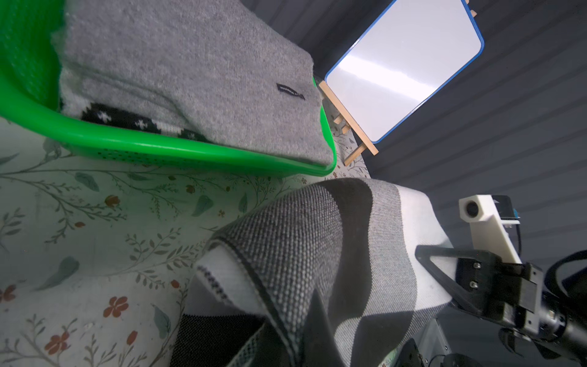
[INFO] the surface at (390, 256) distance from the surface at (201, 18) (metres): 0.34
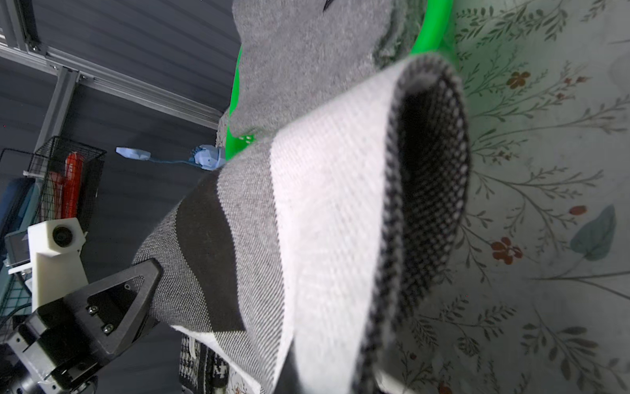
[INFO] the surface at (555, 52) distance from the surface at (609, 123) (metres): 0.07
